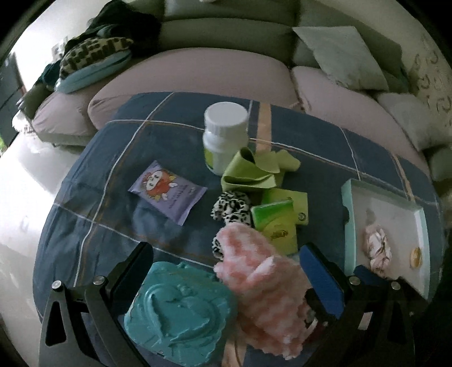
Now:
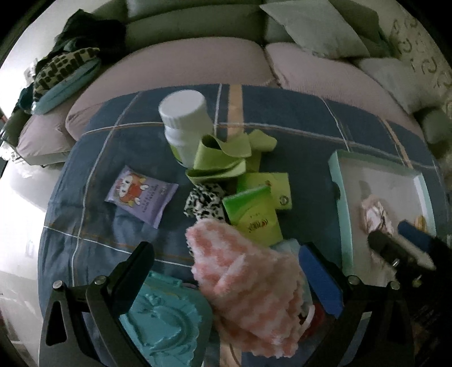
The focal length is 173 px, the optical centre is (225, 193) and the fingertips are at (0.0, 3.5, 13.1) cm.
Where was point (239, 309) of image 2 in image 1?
[259, 307]
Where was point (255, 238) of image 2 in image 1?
[277, 246]
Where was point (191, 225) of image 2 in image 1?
[222, 226]
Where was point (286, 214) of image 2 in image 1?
[302, 229]
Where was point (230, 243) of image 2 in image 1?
[257, 247]
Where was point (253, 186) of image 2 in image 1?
[276, 200]
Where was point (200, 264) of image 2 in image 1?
[229, 262]
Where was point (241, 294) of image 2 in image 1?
[264, 292]
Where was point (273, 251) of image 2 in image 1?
[290, 259]
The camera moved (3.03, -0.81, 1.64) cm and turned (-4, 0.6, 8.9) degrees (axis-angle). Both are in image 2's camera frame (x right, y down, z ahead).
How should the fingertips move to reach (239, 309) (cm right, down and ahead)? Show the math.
Match in image 1: (259, 307)
Lens distortion: too large to triangulate
Estimated depth ≈ 11.4 cm
Right of the camera ≈ 1.1 cm
Down from the camera ≈ 9.1 cm
From the fingertips = (right, down, depth) - fingertips = (1.1, 9.1, 11.4) - (0.0, 3.5, 13.1) = (1.1, 5.6, -1.7) cm
Is that point where the fingertips would close? no
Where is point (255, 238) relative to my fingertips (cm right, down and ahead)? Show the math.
Match in image 1: (277, 246)
Lens distortion: too large to triangulate
Estimated depth ≈ 16.6 cm
Right of the camera = (x - centre x) × depth / focal length = (255 - 225) × 16.6 / 173 = 2.9 cm
Down from the camera = (y - centre y) × depth / focal length = (238 - 193) × 16.6 / 173 = 4.3 cm
From the fingertips = (right, down, depth) - fingertips = (2.9, 4.3, 16.6) - (0.0, 3.5, 13.1) = (2.9, 0.8, 3.5) cm
Is that point where the fingertips would close? no
